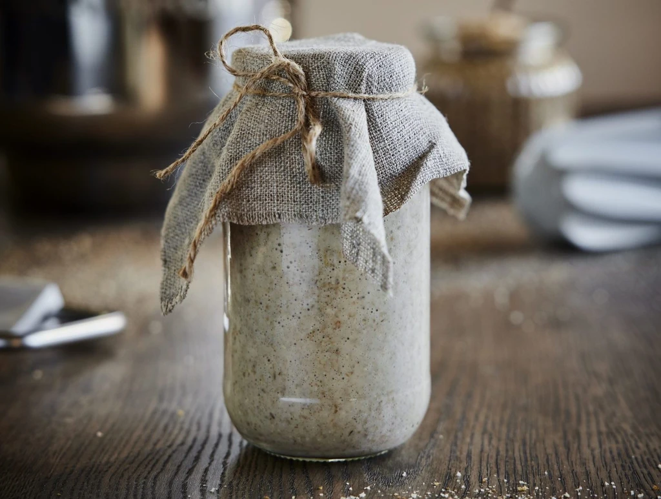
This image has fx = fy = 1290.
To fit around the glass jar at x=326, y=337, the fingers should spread 9 centimetres.
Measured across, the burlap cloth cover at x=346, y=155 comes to 13 centimetres.
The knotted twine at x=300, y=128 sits 55 centimetres from the camera.
